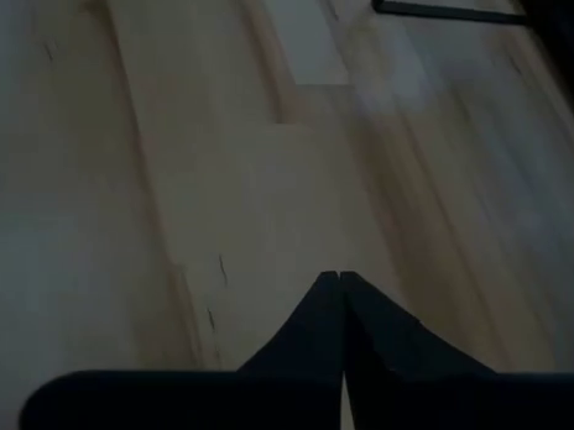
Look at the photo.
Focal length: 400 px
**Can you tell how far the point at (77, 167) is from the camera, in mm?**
The estimated depth of the point at (77, 167) from the camera is 172 mm.

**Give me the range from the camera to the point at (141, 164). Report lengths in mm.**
The point at (141, 164) is at a depth of 183 mm.

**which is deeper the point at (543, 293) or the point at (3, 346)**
In this photo, of the point at (543, 293) and the point at (3, 346), the more distant one is the point at (543, 293).

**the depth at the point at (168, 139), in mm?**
Along the camera's viewing axis, the point at (168, 139) is 193 mm out.

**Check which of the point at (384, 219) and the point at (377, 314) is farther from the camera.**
Out of the point at (384, 219) and the point at (377, 314), the one further from the camera is the point at (384, 219).

